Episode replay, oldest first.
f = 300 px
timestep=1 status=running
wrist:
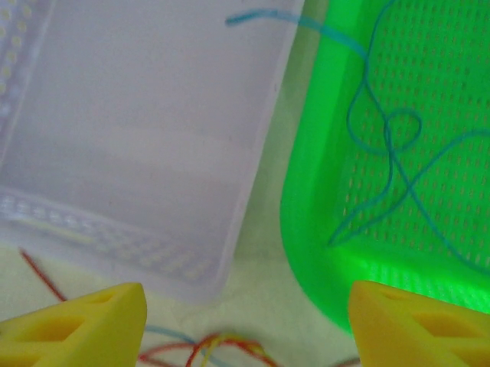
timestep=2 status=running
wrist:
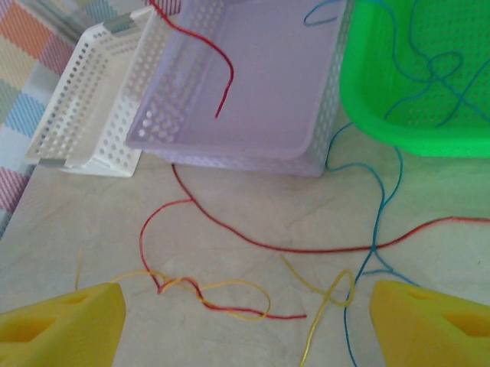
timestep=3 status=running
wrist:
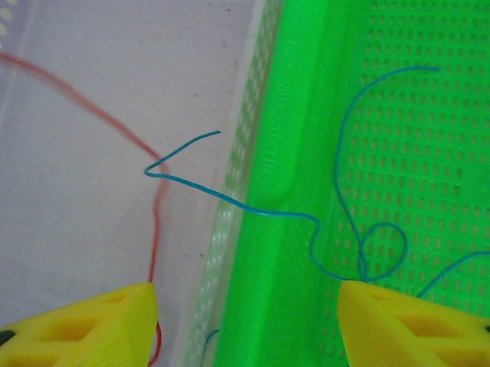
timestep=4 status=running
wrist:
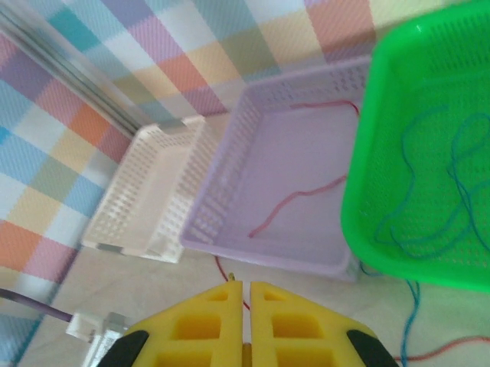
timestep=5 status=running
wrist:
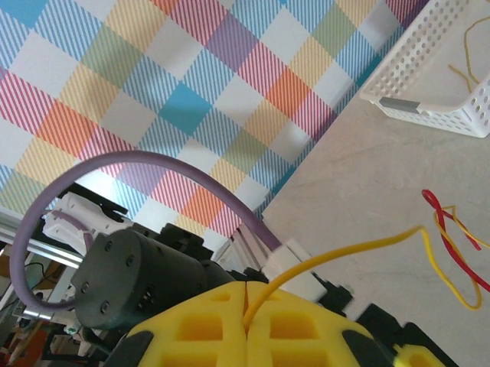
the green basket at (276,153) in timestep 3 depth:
12.5 cm
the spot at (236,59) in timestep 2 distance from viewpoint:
47.2 cm
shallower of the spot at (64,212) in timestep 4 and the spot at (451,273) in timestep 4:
The spot at (451,273) in timestep 4
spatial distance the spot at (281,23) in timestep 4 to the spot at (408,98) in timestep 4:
23.9 cm
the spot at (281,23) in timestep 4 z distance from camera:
49.8 cm
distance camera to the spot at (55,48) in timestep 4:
70.9 cm
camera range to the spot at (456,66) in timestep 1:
23.5 cm
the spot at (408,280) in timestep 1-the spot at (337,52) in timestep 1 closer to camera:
The spot at (337,52) in timestep 1
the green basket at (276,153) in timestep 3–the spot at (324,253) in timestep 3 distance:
10.6 cm
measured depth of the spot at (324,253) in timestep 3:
20.1 cm
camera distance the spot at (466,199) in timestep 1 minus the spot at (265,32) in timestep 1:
-3.4 cm
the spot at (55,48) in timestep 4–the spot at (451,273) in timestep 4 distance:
86.8 cm
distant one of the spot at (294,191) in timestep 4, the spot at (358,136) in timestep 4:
The spot at (294,191) in timestep 4
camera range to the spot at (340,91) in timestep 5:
75.6 cm
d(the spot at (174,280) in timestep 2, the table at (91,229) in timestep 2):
20.5 cm
